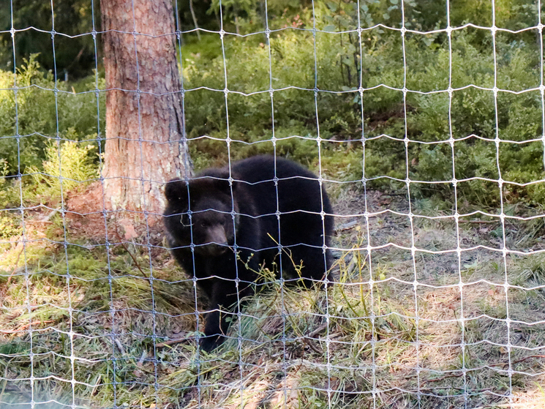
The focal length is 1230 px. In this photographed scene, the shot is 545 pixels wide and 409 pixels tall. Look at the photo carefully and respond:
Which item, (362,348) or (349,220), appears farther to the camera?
(349,220)

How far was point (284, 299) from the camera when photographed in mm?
9352

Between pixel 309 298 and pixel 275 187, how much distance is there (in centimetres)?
189

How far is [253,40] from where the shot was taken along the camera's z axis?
2072 cm

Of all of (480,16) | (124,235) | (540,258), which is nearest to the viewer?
(540,258)

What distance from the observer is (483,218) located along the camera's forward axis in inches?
475

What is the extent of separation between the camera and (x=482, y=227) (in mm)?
11812

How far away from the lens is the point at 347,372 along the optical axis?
299 inches

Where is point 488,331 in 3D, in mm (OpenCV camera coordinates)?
(1433, 840, 8140)

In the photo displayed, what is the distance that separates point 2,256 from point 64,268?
0.96 meters

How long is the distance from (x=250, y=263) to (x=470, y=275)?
1834mm

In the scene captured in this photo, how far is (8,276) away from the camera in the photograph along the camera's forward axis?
1036 cm

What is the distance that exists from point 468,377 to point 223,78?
10.4 meters

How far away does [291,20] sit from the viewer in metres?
21.4

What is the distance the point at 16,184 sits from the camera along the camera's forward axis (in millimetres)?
13704

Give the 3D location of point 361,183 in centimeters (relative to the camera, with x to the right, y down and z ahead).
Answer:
(100, -24, 1369)

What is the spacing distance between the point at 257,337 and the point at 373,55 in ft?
26.5

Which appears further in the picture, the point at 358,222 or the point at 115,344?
the point at 358,222

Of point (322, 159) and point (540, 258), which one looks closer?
point (540, 258)

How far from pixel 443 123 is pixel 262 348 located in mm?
5199

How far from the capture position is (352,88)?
1557 cm

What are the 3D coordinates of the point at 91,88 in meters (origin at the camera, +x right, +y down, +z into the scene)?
(-2.75, -1.76, 18.59)

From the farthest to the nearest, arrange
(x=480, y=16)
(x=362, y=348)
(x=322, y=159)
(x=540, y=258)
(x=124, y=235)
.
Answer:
(x=480, y=16) > (x=322, y=159) > (x=124, y=235) > (x=540, y=258) > (x=362, y=348)
